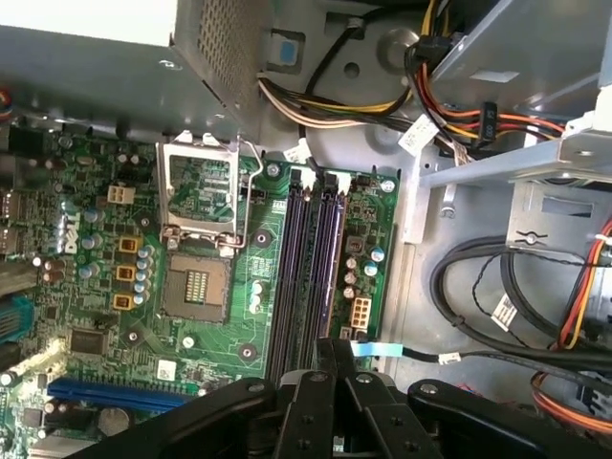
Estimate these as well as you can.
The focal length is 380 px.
pixel (50,38) vs pixel (58,165), which is further away
Reply in plain English. Of the pair pixel (50,38) and pixel (58,165), the one farther out is pixel (58,165).
Along the viewing direction, how far away is pixel (286,34)? (in mm) Roughly is fine. Reply in plain English. The depth at pixel (286,34) is 239 mm.
Under 100 mm from the camera, pixel (510,263)? Answer yes or no. no
distance camera pixel (243,201)
(in mm) Roughly is fine. Reply in plain English. Pixel (243,201) is at a depth of 236 mm.
Give the 3D distance separating pixel (570,113) and pixel (181,201). (in mm) Roughly is fine. Reply in plain English. Between pixel (570,113) and pixel (181,201), the distance is 237 mm.
